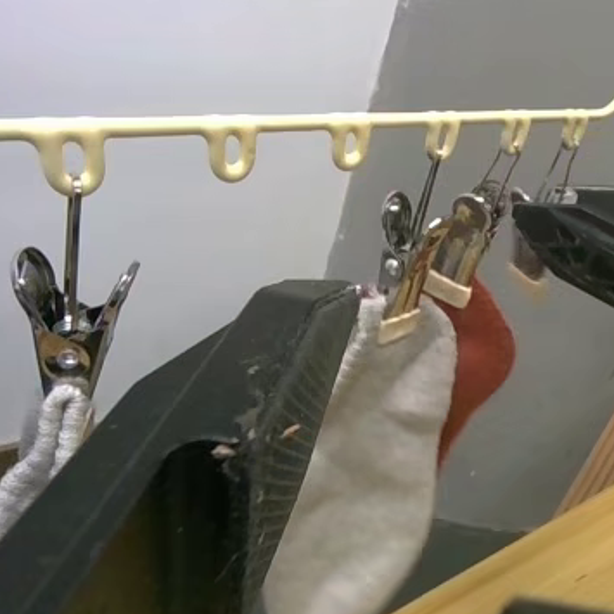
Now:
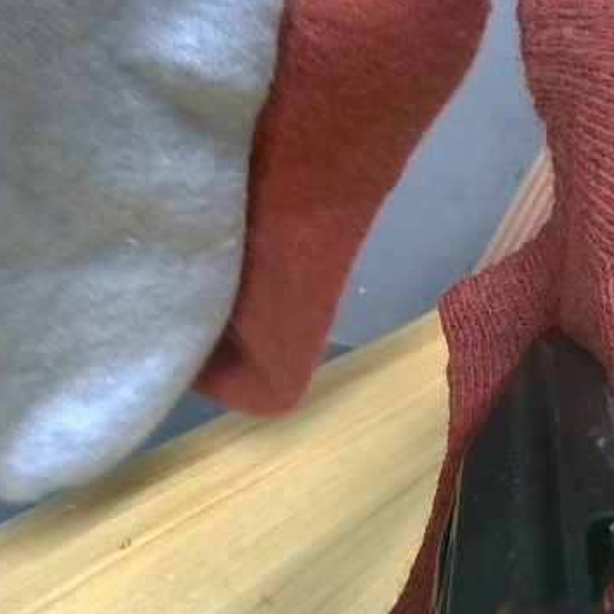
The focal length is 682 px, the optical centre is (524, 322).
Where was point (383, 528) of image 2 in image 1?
out of view
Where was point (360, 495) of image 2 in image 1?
out of view
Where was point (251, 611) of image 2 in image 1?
out of view
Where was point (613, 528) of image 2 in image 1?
on the gripper
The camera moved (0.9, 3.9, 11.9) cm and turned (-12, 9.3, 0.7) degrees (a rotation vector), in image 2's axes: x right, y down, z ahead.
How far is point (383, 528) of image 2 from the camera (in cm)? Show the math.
Same point in image 1: out of view, so can't triangulate
Depth: about 25.8 cm
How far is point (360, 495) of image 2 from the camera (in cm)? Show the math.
Same point in image 1: out of view, so can't triangulate
Depth: about 26.7 cm
